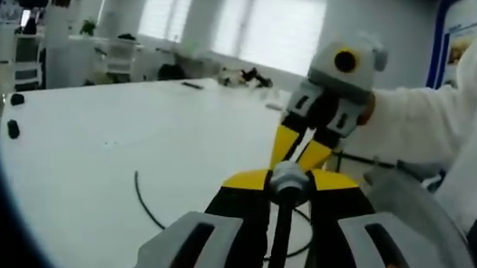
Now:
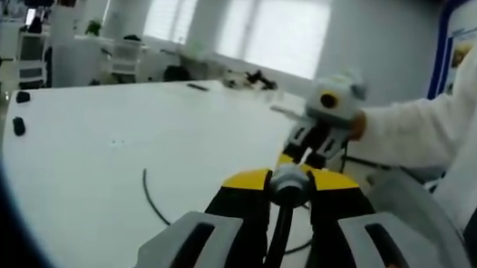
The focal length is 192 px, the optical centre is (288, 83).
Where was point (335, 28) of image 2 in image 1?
[330, 25]
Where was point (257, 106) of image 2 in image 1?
[252, 104]
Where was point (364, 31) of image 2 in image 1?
[359, 28]
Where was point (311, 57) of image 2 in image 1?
[306, 55]
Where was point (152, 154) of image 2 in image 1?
[145, 155]
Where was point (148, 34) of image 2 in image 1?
[143, 32]
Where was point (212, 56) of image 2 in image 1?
[207, 54]
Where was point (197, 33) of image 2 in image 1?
[192, 31]
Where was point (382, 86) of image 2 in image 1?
[378, 83]
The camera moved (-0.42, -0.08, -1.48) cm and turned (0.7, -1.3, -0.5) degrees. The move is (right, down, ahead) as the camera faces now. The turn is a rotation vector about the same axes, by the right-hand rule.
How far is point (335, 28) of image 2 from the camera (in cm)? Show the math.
Match in image 1: (330, 25)
Lens distortion: small
Without the rotation = (330, 25) rotated by (-0.7, 1.3, 0.5) degrees = (335, 28)
Shift in x = 335 − 335 = 0 px, too small to triangulate
Depth ≈ 240.1 cm
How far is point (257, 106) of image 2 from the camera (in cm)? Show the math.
Match in image 1: (252, 104)
Lens distortion: small
Without the rotation = (252, 104) rotated by (-0.7, 1.3, 0.5) degrees = (256, 106)
Shift in x = 256 − 257 = -1 px, too small to triangulate
Depth ≈ 130.8 cm
